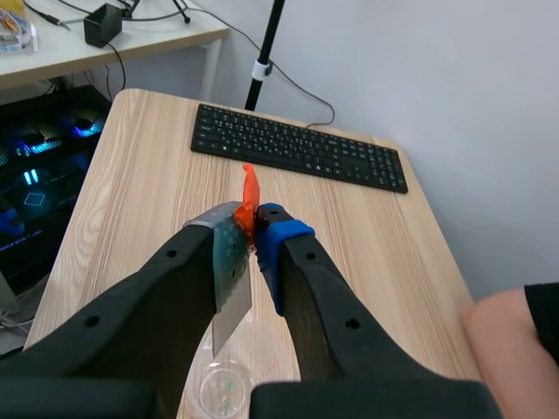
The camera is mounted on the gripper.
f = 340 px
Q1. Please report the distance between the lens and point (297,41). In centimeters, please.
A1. approx. 79.6 cm

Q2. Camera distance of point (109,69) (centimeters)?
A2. approx. 106.5 cm

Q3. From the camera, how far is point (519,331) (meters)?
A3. approx. 0.432 m

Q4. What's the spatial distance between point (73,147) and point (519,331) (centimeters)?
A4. approx. 95.6 cm

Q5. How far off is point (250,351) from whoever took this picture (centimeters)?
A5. approx. 38.9 cm

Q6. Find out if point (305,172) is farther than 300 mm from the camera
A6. yes

